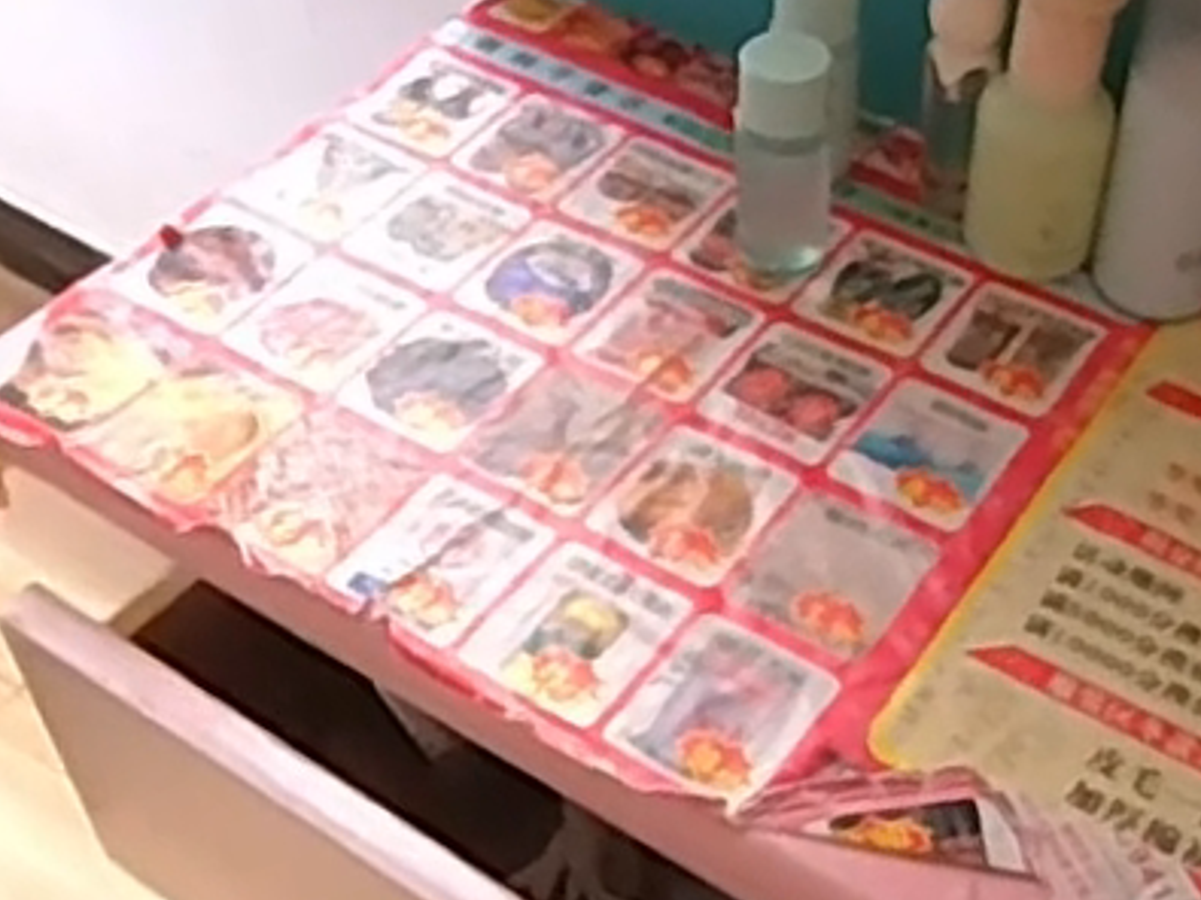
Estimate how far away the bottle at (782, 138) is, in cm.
53.4
